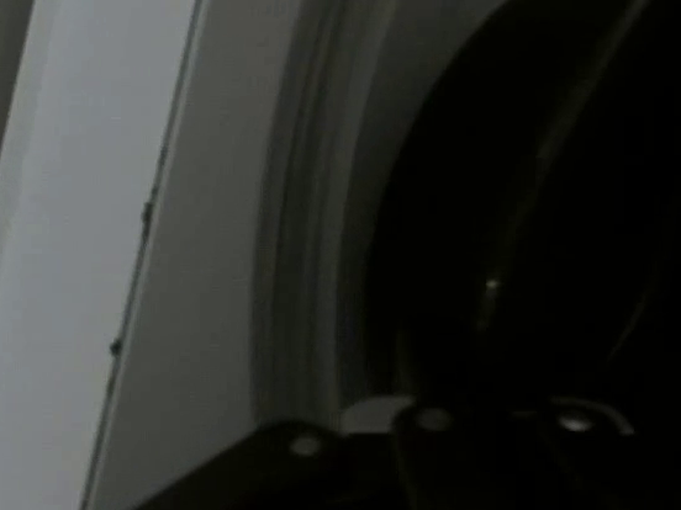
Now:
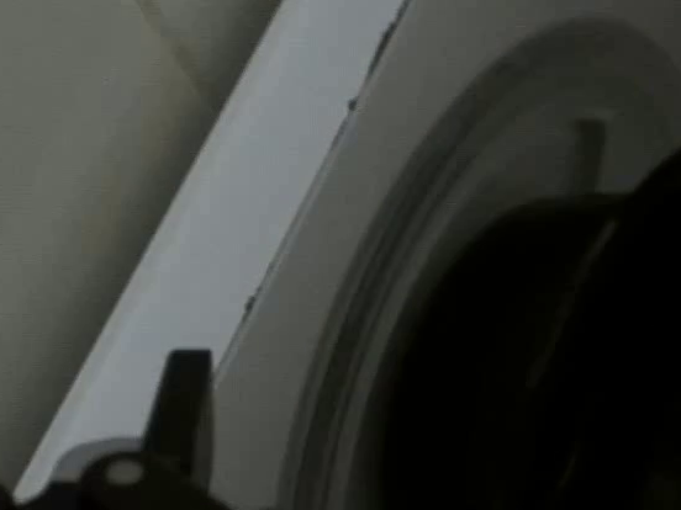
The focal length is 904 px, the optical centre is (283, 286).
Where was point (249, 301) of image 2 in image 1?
[146, 210]
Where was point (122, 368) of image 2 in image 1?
[11, 331]
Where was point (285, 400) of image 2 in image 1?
[232, 315]
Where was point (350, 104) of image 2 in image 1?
out of view
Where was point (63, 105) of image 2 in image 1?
out of view
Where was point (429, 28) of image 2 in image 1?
out of view
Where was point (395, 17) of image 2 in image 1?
out of view
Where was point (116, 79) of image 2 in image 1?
out of view
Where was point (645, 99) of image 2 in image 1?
out of view
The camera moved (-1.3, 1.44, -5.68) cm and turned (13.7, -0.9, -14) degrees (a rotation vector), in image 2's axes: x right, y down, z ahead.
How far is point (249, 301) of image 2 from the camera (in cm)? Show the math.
Match in image 1: (146, 210)
Lens distortion: small
Without the rotation = (146, 210) rotated by (-13.7, 0.9, 14) degrees = (156, 396)
Disparity in y = 396 - 301 = 95 px
Pixels from centre = 396 - 286 = 110 px
Depth = (focal length * move down - pixels from centre * move ahead) / disparity = (904 * 1.44 - 110 * (-5.68)) / 95 = (1301.76 - (-624.8)) / 95 = 1926.56 / 95 = 20.3 cm
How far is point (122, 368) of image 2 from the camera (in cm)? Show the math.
Match in image 1: (11, 331)
Lens distortion: small
Without the rotation = (11, 331) rotated by (-13.7, 0.9, 14) degrees = (-12, 483)
Disparity in x = -12 - 122 = -134 px
Pixels from centre = -12 - 283 = -295 px
Depth = (focal length * move right - pixels from centre * move ahead) / disparity = (904 * (-1.3) - (-295) * (-5.68)) / (-134) = (-1175.2 - 1675.6) / (-134) = -2850.8 / (-134) = 21.3 cm
